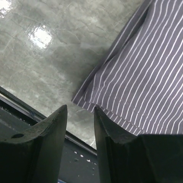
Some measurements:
Input: left or right for the underwear at pixel (151, 68)
Output: right
Input: Forward gap along the gripper's axis between gripper tips and the underwear at pixel (151, 68)? (in cm) Number only.
Output: 3.9
